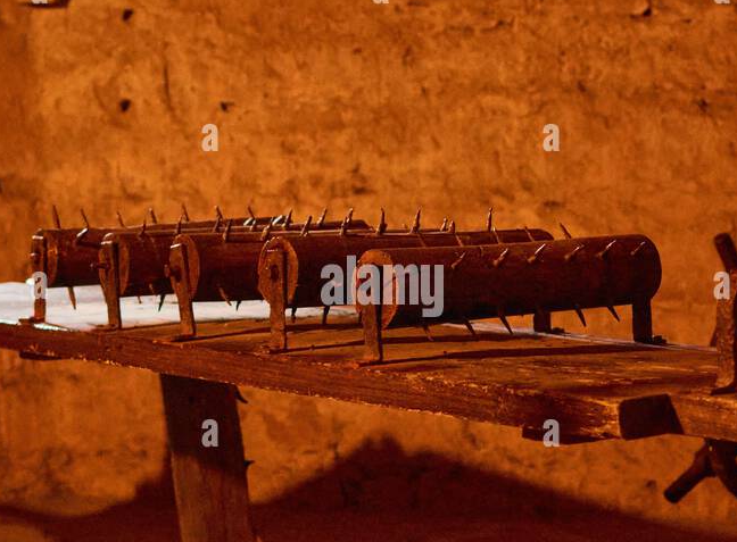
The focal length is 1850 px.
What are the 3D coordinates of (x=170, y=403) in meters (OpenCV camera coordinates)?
(-0.43, 0.29, 4.01)

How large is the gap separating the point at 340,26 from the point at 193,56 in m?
0.49

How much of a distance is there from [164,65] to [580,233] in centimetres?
146

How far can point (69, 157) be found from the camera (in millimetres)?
6072

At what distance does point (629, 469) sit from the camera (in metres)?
5.80

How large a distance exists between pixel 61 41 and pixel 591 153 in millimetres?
1748

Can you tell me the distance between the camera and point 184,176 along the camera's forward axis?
19.9ft

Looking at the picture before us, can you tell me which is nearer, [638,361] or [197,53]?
[638,361]

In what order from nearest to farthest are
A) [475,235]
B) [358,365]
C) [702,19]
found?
1. [358,365]
2. [475,235]
3. [702,19]

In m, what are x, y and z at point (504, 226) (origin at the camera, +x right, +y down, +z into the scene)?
(0.44, -0.14, 6.02)

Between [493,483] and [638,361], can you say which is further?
[493,483]

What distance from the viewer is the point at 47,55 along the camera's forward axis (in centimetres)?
604

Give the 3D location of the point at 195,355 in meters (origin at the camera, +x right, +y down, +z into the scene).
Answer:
(-0.30, 0.14, 3.18)

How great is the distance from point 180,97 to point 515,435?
1.54 m

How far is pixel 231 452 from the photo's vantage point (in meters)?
4.05

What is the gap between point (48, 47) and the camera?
603cm

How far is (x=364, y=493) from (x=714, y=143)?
62.5 inches

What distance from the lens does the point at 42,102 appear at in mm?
6052

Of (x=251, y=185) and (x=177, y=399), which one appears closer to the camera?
(x=177, y=399)

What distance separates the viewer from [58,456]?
6157 mm

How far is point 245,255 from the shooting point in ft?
10.9

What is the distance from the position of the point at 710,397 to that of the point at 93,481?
3885 millimetres

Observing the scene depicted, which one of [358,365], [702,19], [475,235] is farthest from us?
[702,19]
